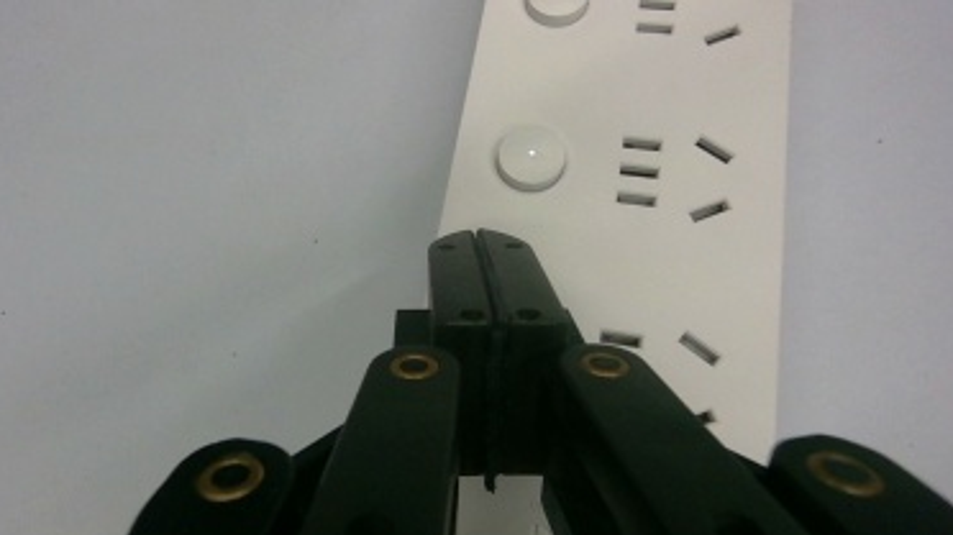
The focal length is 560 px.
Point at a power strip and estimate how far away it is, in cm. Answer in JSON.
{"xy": [621, 149], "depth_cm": 12.2}
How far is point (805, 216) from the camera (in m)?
0.143
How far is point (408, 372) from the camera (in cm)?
7.4
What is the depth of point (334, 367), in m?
0.147
